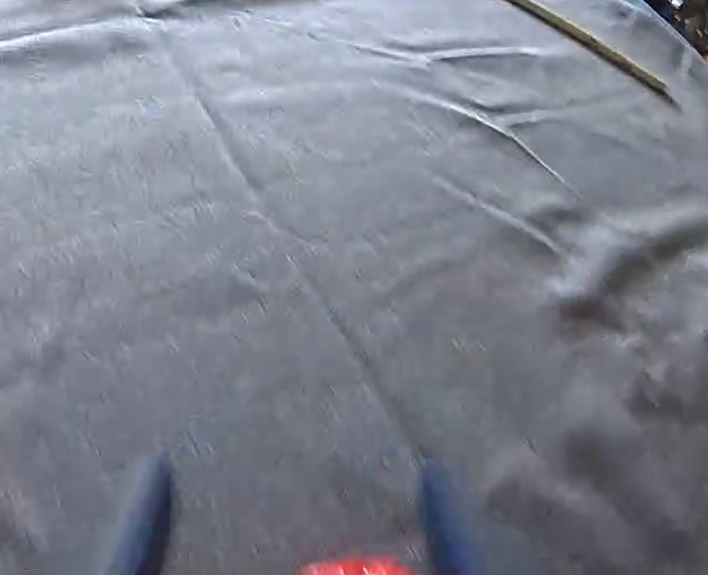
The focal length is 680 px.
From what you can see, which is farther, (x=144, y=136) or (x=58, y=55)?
(x=58, y=55)

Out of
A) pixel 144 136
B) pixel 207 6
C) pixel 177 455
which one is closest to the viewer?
pixel 177 455

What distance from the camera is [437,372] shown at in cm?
25.7

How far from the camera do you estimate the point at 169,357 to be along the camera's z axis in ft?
0.785

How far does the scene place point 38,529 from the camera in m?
0.189

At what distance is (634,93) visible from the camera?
1.412 ft

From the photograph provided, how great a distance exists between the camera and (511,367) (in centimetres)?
26.4

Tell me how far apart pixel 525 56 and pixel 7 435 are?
1.261 ft

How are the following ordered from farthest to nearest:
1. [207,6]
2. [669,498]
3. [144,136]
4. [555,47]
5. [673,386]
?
[555,47]
[207,6]
[144,136]
[673,386]
[669,498]

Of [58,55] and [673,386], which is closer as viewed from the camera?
[673,386]

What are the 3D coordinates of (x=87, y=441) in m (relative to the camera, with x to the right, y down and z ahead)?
(-0.090, 0.053, 0.212)

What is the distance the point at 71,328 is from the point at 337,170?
0.146 meters

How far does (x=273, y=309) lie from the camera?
26.1 cm

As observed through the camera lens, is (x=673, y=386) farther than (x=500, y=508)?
Yes

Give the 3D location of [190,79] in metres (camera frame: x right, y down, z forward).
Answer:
(-0.087, -0.113, 0.345)

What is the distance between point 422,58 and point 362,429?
10.01 inches

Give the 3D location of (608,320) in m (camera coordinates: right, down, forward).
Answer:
(0.115, 0.014, 0.290)

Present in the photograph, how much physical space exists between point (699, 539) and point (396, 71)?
294 mm

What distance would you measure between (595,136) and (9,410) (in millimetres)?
345

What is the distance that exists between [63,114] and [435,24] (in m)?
0.251

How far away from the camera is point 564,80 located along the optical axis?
16.44 inches

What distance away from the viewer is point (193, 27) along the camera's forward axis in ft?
1.246

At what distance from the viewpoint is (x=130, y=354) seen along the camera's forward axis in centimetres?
23.7
